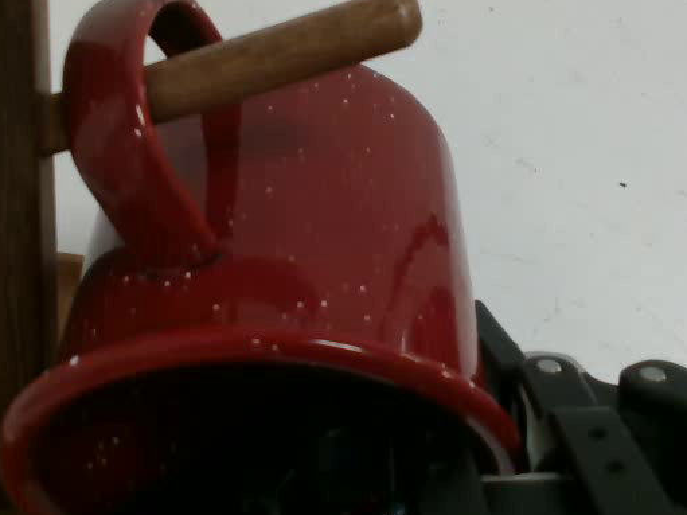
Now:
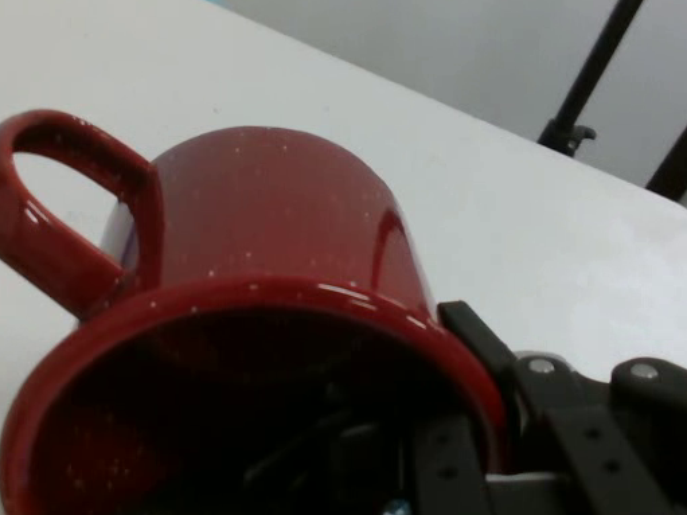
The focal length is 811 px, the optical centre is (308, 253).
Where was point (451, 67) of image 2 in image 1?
out of view
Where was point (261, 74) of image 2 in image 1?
out of view
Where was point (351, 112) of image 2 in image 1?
[647, 10]
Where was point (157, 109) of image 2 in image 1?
out of view
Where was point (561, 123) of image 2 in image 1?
out of view
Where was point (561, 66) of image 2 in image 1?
out of view
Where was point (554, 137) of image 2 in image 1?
out of view
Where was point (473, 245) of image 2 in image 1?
out of view
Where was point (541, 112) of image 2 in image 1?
out of view
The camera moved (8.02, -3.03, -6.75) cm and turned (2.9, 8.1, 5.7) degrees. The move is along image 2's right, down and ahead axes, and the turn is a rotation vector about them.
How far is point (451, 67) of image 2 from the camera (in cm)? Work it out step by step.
Match in image 1: out of view, so can't triangulate
Estimated depth ~ 98.7 cm
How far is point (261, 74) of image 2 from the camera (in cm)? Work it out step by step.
Match in image 1: out of view, so can't triangulate
Estimated depth ~ 56.3 cm
